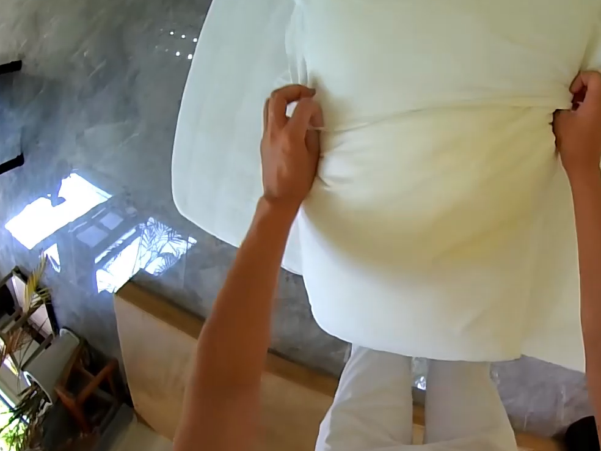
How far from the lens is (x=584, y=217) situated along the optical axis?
0.345m

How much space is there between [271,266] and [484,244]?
0.270 meters

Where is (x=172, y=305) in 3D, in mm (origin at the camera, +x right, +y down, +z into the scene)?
(-625, 356, 1676)

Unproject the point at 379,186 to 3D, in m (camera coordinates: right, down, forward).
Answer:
(0.090, -0.045, 0.420)

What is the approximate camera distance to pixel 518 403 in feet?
4.653

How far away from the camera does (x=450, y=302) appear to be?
474mm

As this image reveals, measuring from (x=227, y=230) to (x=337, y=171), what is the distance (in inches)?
13.22

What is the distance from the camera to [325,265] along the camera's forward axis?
56.0 centimetres

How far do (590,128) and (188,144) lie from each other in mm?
670

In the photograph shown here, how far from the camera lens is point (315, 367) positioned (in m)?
1.620

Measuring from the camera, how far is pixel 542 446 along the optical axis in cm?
149.4

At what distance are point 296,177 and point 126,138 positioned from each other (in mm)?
1262

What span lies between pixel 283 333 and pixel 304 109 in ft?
4.243

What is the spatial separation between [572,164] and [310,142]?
339 mm

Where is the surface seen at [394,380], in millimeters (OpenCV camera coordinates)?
(176, 311, 689)

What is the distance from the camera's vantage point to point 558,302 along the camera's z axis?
544mm

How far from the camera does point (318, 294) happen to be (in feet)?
2.064

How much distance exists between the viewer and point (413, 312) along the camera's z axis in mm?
519
